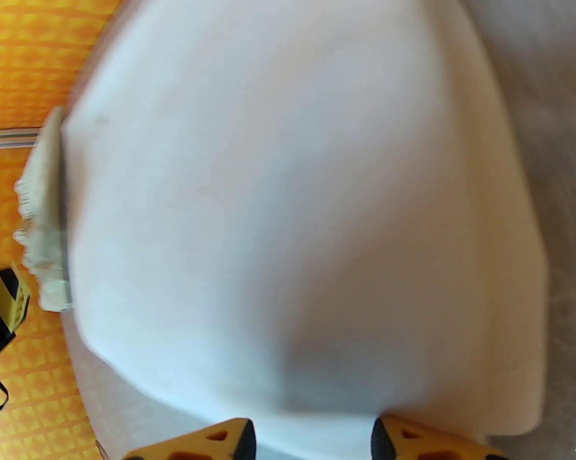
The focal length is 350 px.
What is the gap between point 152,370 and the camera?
0.197 m

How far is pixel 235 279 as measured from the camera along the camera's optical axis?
0.136 metres

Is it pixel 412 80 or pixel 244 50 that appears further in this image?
pixel 244 50

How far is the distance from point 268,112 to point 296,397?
10.6 cm

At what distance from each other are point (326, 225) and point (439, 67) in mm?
60

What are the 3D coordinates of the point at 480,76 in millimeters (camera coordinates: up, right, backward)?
(41, 50, -72)

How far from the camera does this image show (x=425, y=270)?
85mm

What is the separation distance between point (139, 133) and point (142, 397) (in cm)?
20.4

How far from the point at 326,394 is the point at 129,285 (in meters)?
0.158

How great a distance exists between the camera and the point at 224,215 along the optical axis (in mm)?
139

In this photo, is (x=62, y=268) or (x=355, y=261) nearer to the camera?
(x=355, y=261)

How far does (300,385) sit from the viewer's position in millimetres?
115

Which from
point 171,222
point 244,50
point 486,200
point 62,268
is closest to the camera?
point 486,200

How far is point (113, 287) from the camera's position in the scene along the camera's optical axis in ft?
0.756

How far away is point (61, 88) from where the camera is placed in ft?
1.471

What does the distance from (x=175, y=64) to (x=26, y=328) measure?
2.310 feet

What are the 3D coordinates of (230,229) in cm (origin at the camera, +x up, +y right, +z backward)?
(0.0, -2.3, -13.7)

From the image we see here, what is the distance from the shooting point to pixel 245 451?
0.240ft

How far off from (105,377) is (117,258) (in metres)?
0.201

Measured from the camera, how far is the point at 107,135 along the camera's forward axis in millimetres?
242

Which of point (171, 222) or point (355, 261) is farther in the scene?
point (171, 222)

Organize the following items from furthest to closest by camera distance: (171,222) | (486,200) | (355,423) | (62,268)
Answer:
1. (62,268)
2. (171,222)
3. (355,423)
4. (486,200)

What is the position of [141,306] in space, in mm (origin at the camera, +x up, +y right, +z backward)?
(-47, -93, -198)
